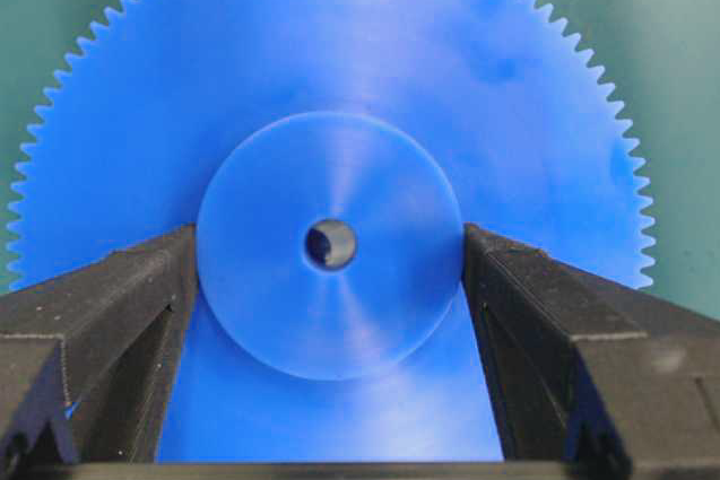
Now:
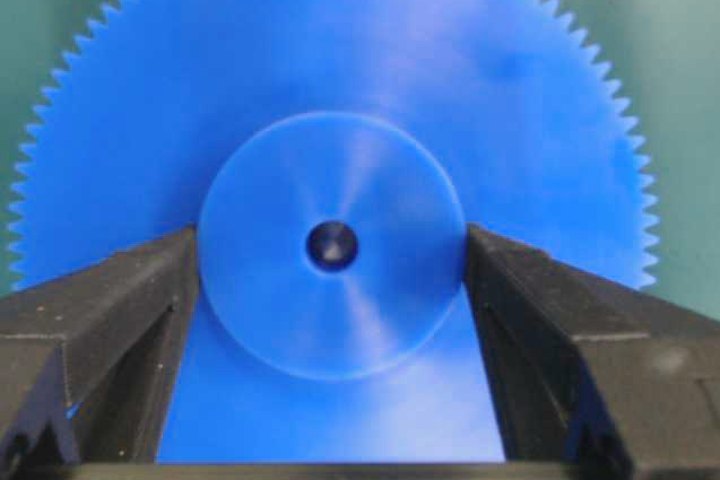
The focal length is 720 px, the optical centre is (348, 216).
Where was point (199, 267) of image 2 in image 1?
moved
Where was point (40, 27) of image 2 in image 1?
out of view
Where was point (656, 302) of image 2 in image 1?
on the gripper
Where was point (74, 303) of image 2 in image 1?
on the gripper
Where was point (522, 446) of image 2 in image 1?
on the gripper
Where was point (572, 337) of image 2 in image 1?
on the gripper
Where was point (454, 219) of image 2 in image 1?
moved
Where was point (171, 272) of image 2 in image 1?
on the gripper
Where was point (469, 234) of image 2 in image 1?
moved
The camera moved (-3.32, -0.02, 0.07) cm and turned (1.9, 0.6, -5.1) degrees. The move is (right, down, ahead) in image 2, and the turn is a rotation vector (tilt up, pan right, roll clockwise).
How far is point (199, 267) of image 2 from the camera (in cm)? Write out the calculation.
Match in image 1: it moved, so can't triangulate
Depth by eye ~ 16.6 cm
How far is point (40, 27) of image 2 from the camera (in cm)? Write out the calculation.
Match in image 1: out of view, so can't triangulate
Depth by eye ~ 26.3 cm
